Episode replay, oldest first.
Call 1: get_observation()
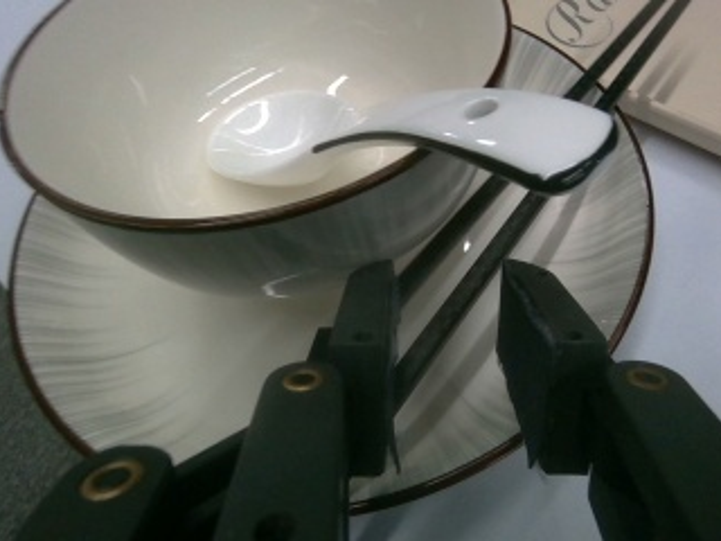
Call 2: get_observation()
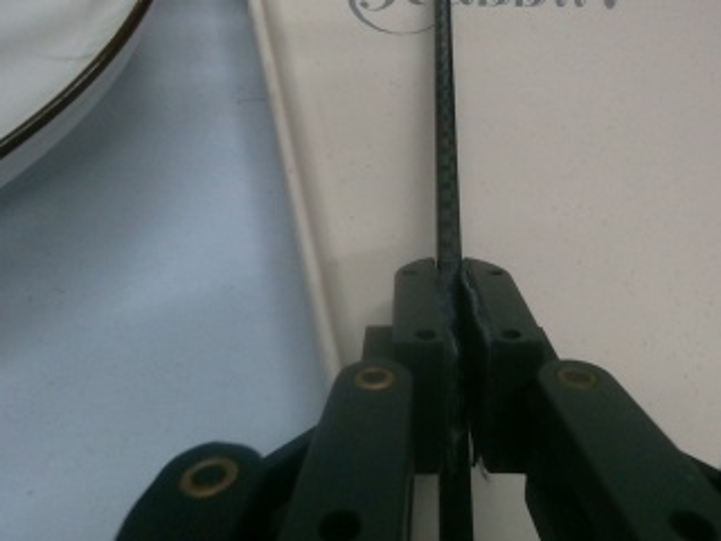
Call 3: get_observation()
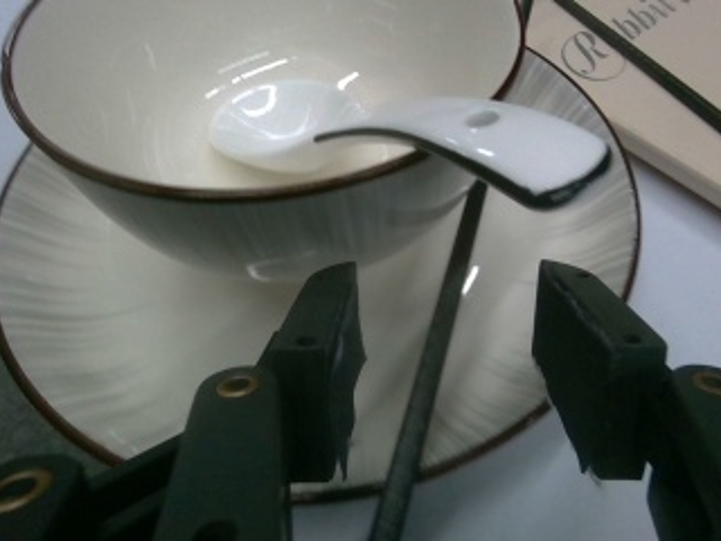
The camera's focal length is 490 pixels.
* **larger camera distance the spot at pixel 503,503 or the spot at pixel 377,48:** the spot at pixel 377,48
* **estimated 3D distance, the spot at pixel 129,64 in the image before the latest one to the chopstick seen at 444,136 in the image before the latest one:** 3.1in
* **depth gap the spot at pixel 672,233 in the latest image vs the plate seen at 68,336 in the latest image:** 1.0in
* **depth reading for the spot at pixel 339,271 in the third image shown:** 3.8in
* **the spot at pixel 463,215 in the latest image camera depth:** 6.5in
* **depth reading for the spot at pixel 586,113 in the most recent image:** 6.1in
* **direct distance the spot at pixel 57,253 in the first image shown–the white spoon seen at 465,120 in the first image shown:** 5.5in
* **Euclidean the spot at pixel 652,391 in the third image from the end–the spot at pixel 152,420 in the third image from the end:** 4.7in
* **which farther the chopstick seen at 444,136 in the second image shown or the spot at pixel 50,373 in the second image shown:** the chopstick seen at 444,136 in the second image shown
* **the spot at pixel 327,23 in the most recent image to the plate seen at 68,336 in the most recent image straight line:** 4.7in
